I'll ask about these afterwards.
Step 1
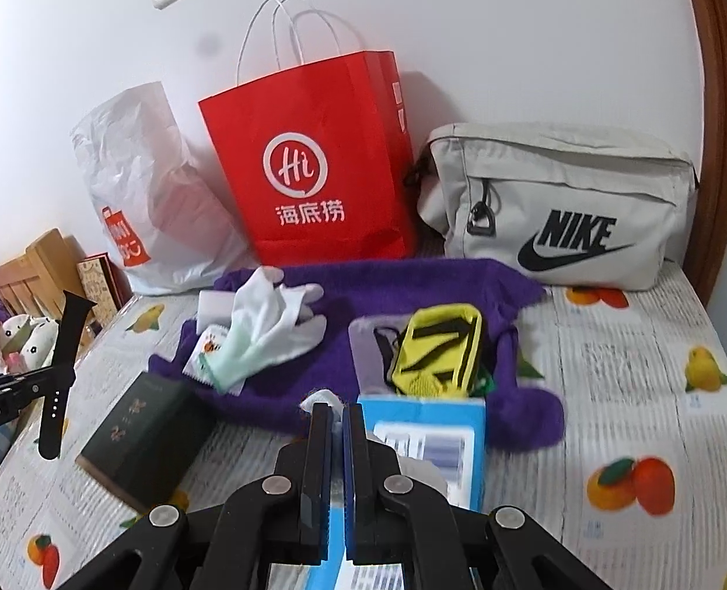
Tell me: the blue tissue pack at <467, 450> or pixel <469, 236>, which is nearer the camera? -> The blue tissue pack at <467, 450>.
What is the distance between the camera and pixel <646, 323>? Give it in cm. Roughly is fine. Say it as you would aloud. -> Thirty-one centimetres.
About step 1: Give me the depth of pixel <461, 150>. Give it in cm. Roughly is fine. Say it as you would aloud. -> Thirty-six centimetres.
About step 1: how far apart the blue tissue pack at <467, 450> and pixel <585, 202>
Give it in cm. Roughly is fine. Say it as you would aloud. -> Twenty-nine centimetres.
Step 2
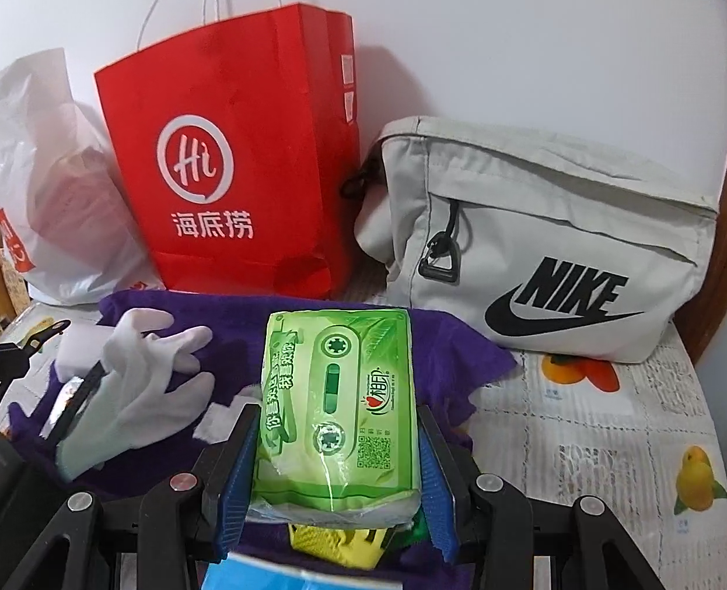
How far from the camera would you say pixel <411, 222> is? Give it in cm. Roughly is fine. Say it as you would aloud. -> Twenty-nine centimetres.
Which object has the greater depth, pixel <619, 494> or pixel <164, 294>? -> Pixel <164, 294>.
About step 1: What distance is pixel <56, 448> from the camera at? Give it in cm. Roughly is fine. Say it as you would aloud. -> Eighteen centimetres.
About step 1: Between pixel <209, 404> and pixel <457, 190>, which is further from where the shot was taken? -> Pixel <457, 190>.
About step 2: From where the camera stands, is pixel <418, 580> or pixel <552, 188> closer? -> Pixel <418, 580>.
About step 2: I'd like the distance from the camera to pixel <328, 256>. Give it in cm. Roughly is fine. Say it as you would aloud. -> Thirty-one centimetres.
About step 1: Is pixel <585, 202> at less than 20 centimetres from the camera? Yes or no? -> No.
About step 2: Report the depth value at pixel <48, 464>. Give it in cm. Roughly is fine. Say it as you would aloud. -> Sixteen centimetres.
